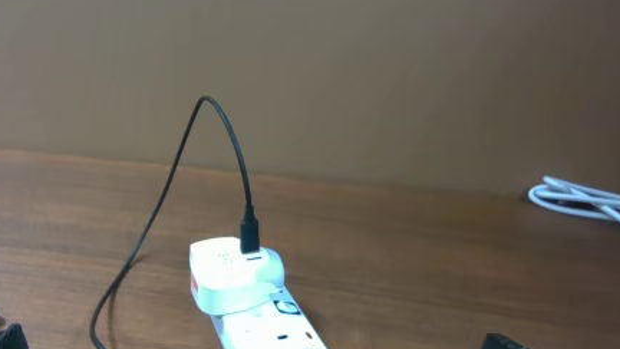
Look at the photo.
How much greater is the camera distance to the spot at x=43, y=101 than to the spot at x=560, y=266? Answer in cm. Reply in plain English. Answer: The spot at x=43, y=101 sits 9.1 cm further back.
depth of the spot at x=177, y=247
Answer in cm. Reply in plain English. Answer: The depth is 45.5 cm.
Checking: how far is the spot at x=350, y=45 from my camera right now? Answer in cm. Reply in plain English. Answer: Estimated at 58.2 cm.
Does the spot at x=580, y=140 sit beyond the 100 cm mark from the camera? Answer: No
